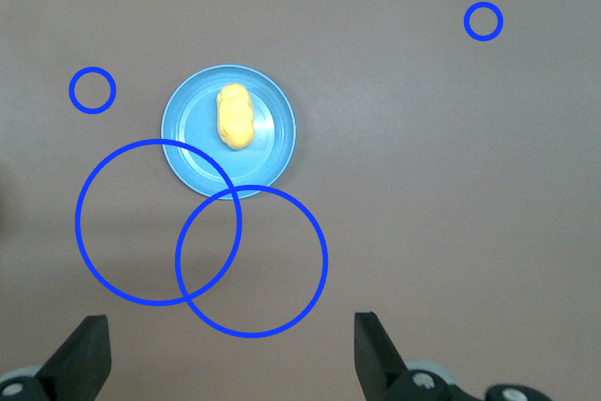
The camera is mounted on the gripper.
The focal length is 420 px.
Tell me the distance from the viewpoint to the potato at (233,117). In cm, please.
59.0
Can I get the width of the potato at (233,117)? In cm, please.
5.1
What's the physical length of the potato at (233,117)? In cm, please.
9.2
